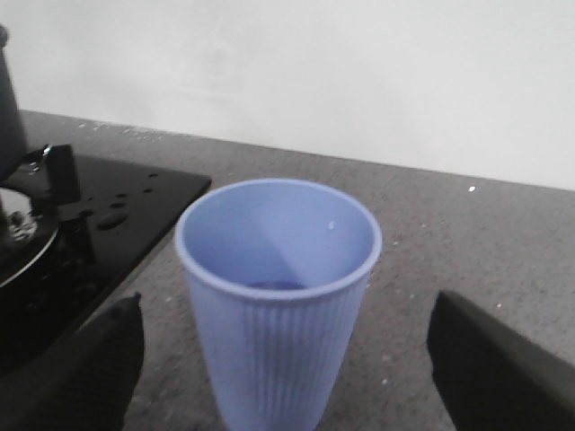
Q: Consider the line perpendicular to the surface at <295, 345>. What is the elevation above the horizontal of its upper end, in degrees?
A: 3
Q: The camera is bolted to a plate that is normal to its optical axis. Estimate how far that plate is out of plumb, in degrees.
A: 33
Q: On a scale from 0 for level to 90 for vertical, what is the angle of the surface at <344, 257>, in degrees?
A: 75
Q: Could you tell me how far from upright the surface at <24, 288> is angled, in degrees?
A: 88
